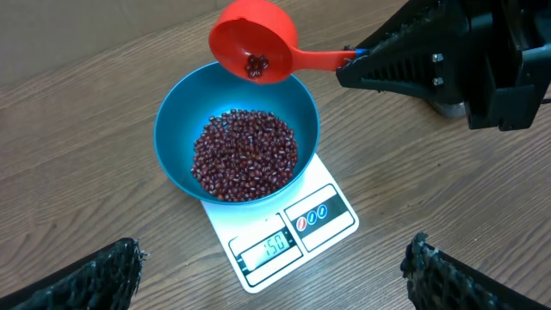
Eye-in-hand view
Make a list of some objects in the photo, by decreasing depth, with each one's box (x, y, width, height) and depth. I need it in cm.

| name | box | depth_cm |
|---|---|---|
| blue bowl | [154, 62, 166, 143] | 33.4 |
| white digital kitchen scale | [201, 154, 158, 140] | 31.7 |

